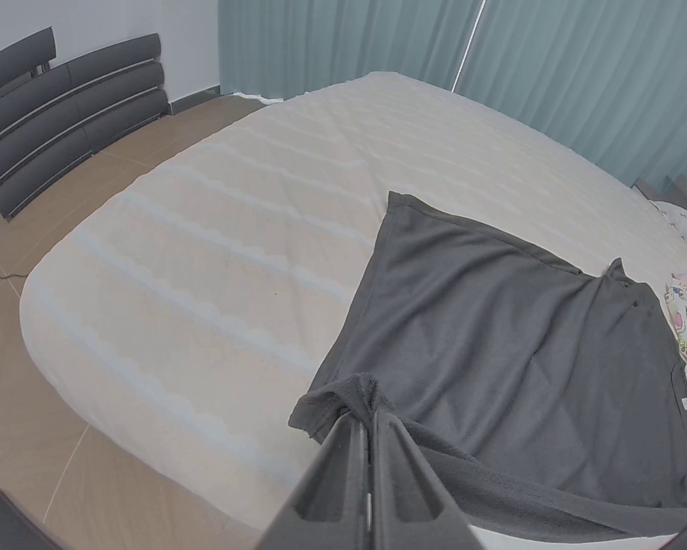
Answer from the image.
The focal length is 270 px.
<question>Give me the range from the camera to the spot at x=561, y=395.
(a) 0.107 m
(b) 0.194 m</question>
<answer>b</answer>
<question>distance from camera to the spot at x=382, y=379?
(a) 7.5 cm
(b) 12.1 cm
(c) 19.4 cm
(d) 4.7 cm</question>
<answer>c</answer>
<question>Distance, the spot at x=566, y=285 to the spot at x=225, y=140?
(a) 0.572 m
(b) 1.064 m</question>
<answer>a</answer>
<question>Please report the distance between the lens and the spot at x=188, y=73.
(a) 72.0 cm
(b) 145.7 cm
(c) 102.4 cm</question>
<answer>b</answer>
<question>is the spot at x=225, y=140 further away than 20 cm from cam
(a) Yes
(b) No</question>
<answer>a</answer>
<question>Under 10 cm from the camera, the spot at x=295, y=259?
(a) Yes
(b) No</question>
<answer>b</answer>
